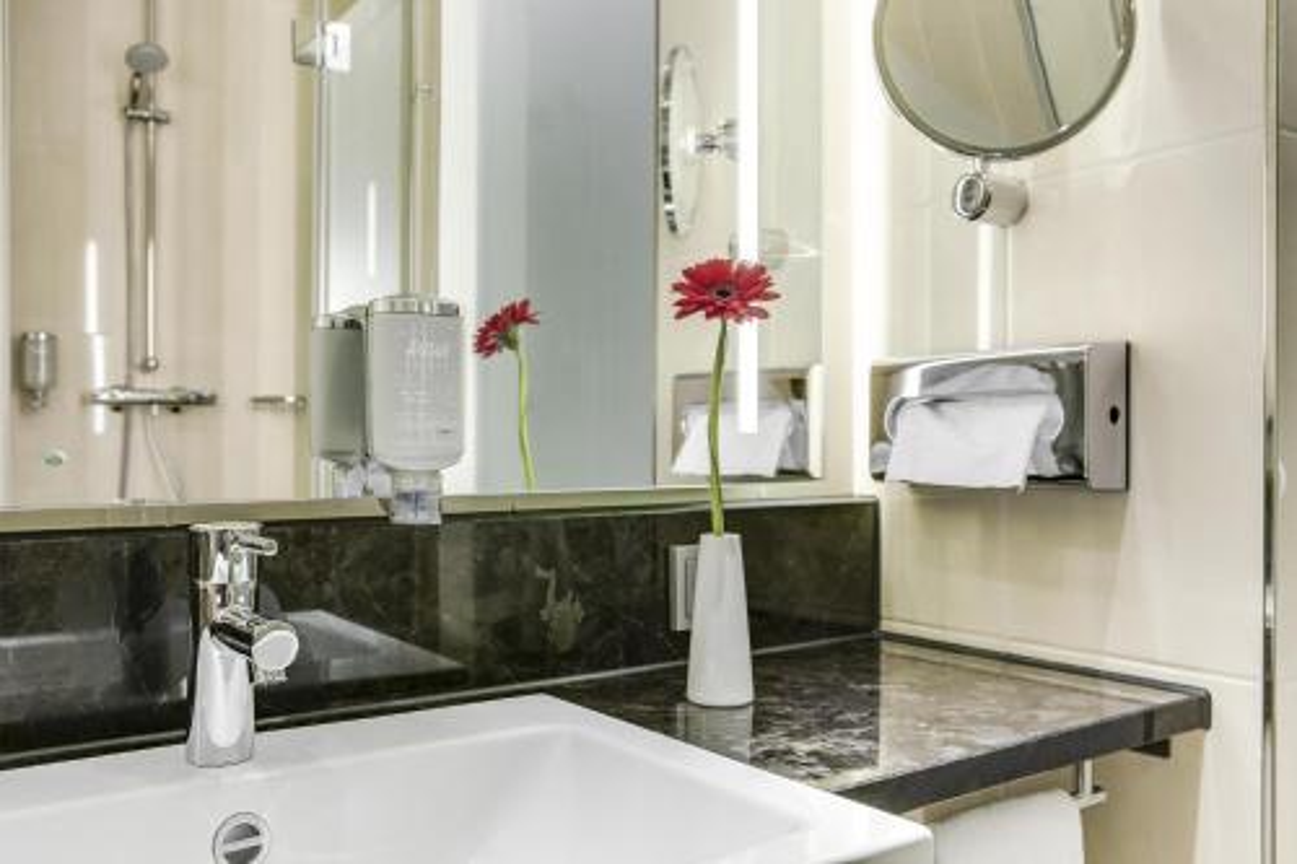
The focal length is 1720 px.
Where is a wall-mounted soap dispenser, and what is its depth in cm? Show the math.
Location: (413, 398)
Edge pixels: (413, 297), (418, 522)
Apparent size = √((418 - 413)² + (522 - 297)²) = 225 px
Real size ≈ 15.8 cm
Depth = focal length · real size / apparent size = 1720 · 15.8 / 225 = 120.8 cm
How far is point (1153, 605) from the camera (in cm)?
137.4
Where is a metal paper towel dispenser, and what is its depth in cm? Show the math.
Location: (1075, 387)
Edge pixels: (872, 382), (1129, 419)
Apparent size = √((1129 - 872)² + (419 - 382)²) = 260 px
Real size ≈ 20.8 cm
Depth = focal length · real size / apparent size = 1720 · 20.8 / 260 = 137.6 cm
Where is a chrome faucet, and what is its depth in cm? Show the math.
Location: (229, 642)
Edge pixels: (224, 764), (237, 522)
Apparent size = √((237 - 224)² + (764 - 522)²) = 242 px
Real size ≈ 16.1 cm
Depth = focal length · real size / apparent size = 1720 · 16.1 / 242 = 114.4 cm
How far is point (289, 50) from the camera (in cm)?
129.5
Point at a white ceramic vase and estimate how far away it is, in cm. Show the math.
Location: (719, 626)
Edge pixels: (719, 538), (719, 707)
Apparent size = 707 - 538 = 169 px
Real size ≈ 13.0 cm
Depth = focal length · real size / apparent size = 1720 · 13.0 / 169 = 132.3 cm
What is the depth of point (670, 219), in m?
1.548
